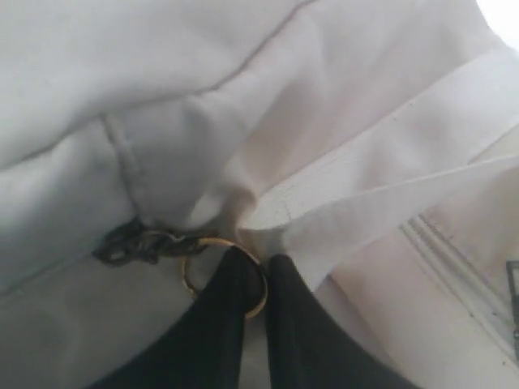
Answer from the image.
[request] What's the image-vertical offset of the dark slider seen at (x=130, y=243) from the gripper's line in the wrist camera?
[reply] up 1.0 cm
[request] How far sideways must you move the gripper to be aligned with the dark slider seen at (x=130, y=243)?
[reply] left 3.9 cm
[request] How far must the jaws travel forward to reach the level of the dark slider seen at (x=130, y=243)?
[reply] 0.8 cm
